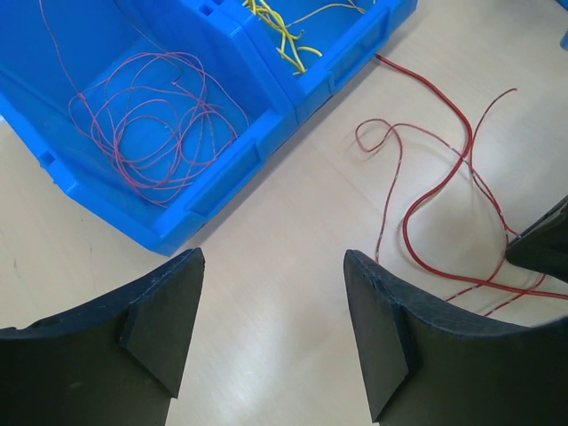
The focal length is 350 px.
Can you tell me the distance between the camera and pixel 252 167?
0.283m

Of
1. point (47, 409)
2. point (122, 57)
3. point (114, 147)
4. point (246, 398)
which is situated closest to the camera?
point (47, 409)

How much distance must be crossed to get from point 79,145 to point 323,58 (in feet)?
0.712

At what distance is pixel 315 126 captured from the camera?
0.317m

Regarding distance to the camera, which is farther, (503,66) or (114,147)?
(114,147)

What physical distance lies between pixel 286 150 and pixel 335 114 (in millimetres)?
56

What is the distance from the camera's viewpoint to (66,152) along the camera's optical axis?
0.241 m

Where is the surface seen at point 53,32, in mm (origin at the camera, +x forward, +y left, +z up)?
(312, 211, 168)

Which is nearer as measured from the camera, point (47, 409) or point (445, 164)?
point (47, 409)

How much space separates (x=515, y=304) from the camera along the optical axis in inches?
9.91

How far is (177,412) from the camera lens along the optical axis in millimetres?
270

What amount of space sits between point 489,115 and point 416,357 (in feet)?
0.956

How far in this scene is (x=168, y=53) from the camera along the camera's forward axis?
14.06 inches

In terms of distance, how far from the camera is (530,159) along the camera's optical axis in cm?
27.8

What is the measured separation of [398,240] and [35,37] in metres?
0.359

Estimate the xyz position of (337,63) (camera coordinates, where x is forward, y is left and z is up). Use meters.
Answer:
(0.272, -0.040, 0.122)

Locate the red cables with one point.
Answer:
(469, 139)

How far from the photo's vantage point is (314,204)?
0.976 feet
